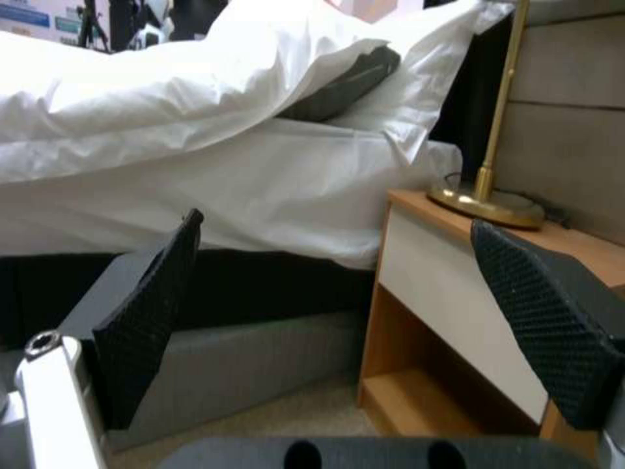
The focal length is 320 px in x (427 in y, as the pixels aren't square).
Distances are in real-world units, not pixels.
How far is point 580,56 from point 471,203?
32.1cm

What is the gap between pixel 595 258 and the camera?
465 mm

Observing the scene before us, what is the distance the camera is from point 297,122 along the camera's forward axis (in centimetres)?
61.5

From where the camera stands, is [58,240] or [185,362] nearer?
[58,240]

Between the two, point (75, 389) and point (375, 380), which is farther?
point (375, 380)

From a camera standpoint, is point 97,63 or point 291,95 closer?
point 97,63

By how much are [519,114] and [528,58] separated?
9.0 cm

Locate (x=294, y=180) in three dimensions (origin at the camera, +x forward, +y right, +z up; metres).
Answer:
(0.623, -0.039, 0.079)

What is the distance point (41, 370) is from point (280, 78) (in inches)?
21.97

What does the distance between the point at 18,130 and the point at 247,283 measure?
39.7 centimetres

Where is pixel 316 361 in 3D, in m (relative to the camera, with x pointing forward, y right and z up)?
(0.818, 0.004, -0.246)

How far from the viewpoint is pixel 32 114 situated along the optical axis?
398 mm

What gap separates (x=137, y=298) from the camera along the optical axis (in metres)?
0.080

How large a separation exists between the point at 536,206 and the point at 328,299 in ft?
1.474

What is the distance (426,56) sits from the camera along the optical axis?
74.8 cm

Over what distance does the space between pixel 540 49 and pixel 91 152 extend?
0.848 m

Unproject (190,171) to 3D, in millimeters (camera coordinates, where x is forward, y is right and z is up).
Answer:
(535, -210, 79)

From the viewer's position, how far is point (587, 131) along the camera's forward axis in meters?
0.602

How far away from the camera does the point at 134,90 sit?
1.457 feet

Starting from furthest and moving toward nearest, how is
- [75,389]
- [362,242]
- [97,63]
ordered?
[362,242]
[97,63]
[75,389]

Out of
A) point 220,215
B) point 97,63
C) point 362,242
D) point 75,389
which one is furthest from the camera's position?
point 362,242

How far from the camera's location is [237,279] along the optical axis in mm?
653

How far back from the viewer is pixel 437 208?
59.7 cm
